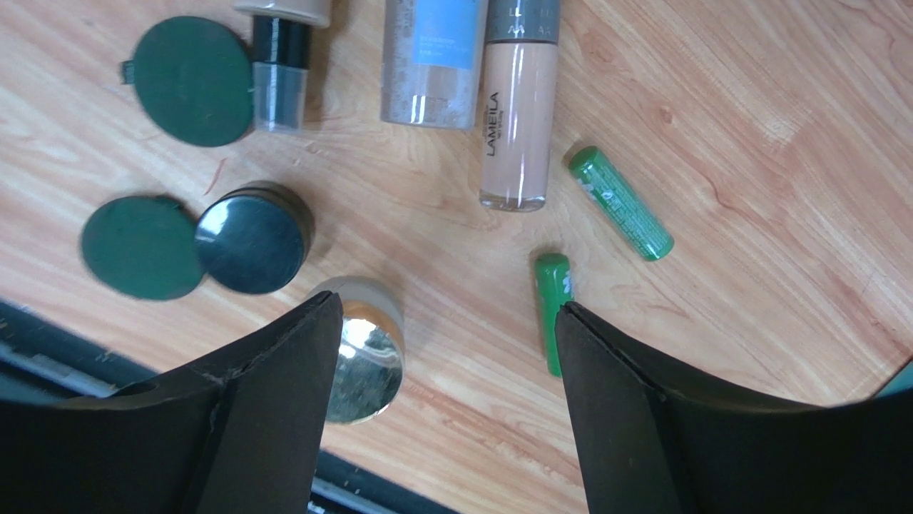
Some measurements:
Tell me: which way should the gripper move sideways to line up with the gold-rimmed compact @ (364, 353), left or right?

left

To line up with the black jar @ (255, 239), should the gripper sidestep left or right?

left

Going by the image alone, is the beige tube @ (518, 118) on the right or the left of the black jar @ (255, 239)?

right

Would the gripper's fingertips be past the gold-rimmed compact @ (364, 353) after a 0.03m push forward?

yes

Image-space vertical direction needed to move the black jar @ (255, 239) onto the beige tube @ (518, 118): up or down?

up

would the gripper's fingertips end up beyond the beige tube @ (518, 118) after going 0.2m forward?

yes

